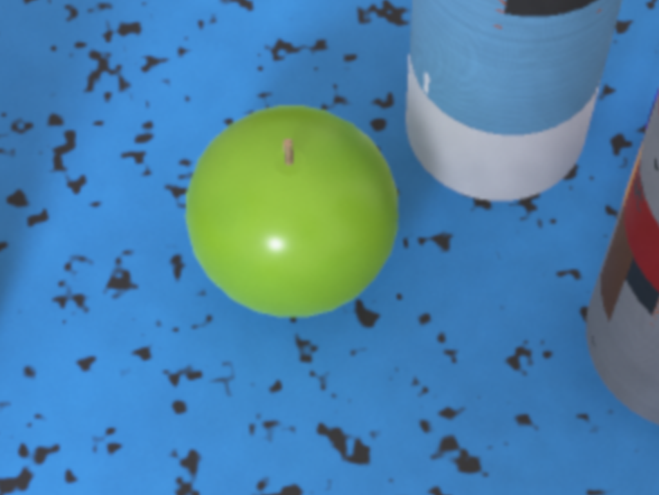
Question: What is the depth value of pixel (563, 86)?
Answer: Around 17.2 in

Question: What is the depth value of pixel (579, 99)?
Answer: Around 17.7 in

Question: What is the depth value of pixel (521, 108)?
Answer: Around 17.4 in

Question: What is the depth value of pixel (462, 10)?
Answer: Around 16.2 in

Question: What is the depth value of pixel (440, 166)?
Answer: Around 19.1 in

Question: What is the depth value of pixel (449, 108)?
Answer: Around 17.9 in

